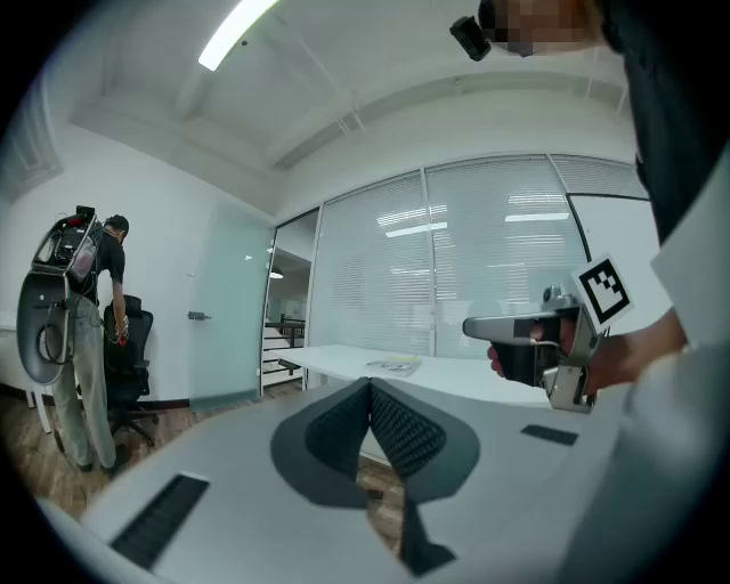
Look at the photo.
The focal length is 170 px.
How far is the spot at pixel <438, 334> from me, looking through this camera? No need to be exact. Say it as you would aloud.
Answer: one hundred centimetres
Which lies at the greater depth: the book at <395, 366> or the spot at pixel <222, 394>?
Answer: the spot at pixel <222, 394>
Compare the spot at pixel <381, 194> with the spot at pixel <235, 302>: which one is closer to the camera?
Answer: the spot at pixel <381, 194>
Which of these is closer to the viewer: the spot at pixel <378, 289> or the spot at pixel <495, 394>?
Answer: the spot at pixel <495, 394>
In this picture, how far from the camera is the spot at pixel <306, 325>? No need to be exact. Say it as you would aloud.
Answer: one hundred fifty-four centimetres
